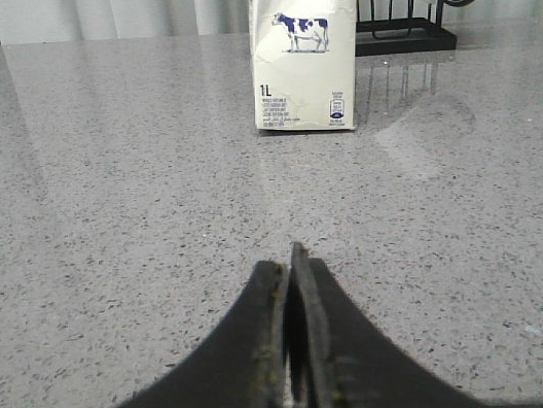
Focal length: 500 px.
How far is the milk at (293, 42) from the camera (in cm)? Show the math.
Physical size ≈ 7.3 cm
Edges: (250, 42), (355, 42)
Size in pixels = 355 - 250 = 105 px
Distance = focal length * physical size / size in pixels = 500 * 7.3 / 105 = 34.8 cm
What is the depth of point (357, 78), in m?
0.507
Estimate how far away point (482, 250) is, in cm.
24.3
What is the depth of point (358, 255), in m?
0.246
